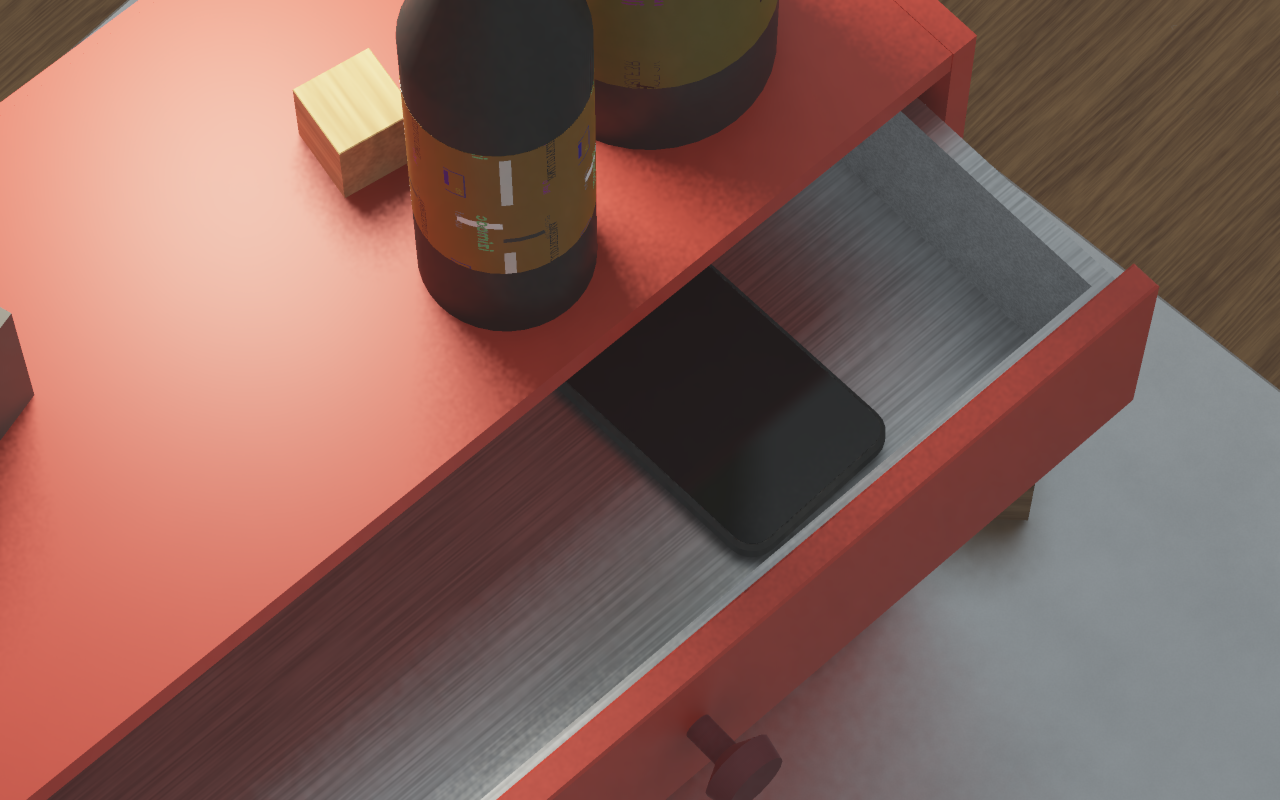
Input: What's the as-the-crow-flies distance from the spot at (1154, 27) to the spot at (923, 233), in feet? Round it.
Output: 5 ft
Input: Based on this photo, what's the distance between the spot at (999, 154) and the spot at (554, 395), in feet? Round it.
Output: 5 ft
Input: How far into the scene is the spot at (554, 395), counting from the camera, in feet? Round it.
Output: 5 ft
Input: Is the spot at (1154, 27) further away from the camera than the spot at (923, 233)? Write 1 for yes and 0 for no.
Output: 1
Input: Find the depth of the cube at (353, 122). (Unit: feet) Round it.
Output: 5 ft
Input: How far is the spot at (999, 154) from me, looking through this camera, in feet? Round it.
Output: 10 ft
